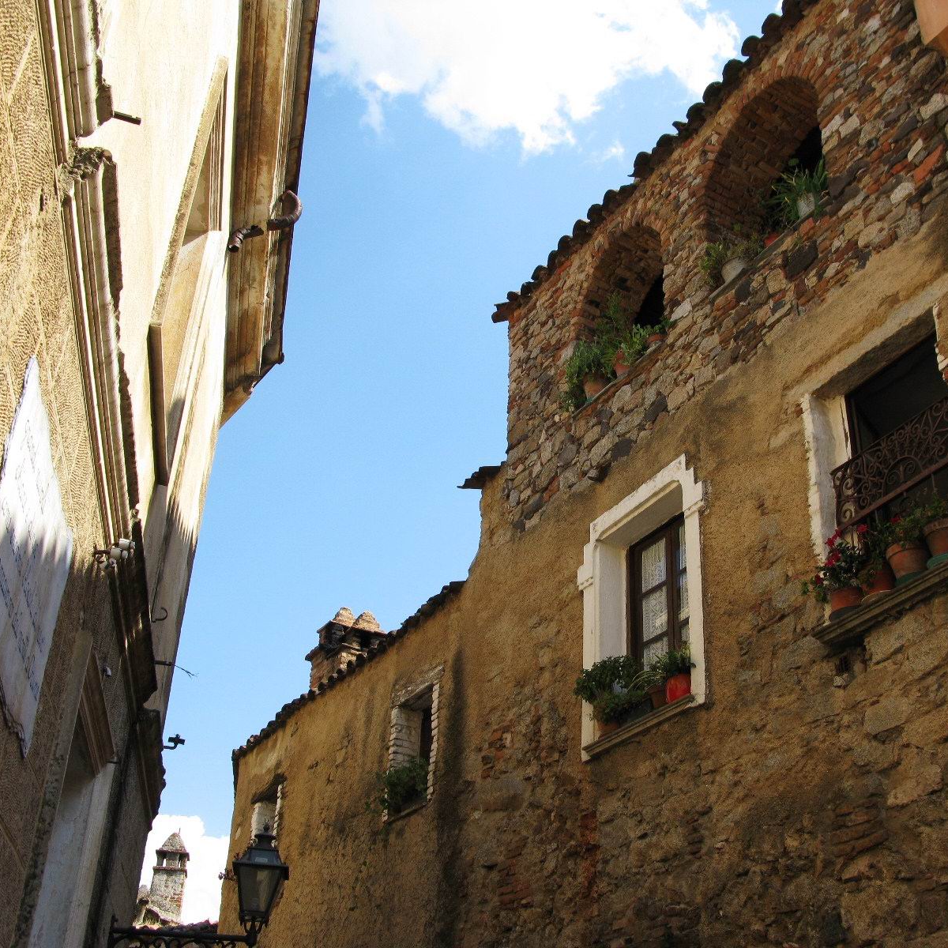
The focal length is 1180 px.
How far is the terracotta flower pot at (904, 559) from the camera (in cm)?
574.2
